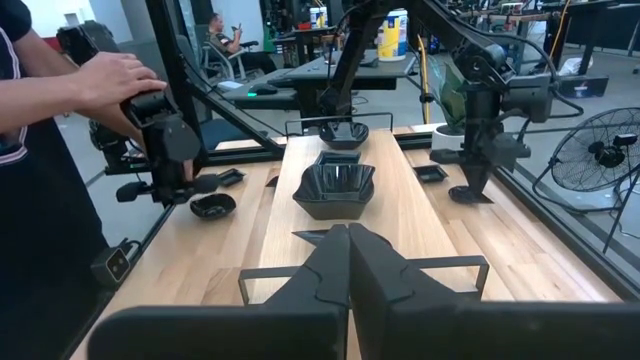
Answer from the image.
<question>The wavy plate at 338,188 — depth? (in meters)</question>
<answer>Approx. 0.395 m.</answer>
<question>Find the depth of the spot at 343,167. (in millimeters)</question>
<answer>Approx. 409 mm.</answer>
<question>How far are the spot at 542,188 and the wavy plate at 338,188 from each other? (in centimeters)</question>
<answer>Approx. 223.8 cm.</answer>
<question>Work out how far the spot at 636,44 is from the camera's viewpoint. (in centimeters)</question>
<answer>Approx. 380.7 cm.</answer>
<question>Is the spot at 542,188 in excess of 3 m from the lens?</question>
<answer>No.</answer>
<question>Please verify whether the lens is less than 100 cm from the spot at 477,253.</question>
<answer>Yes.</answer>
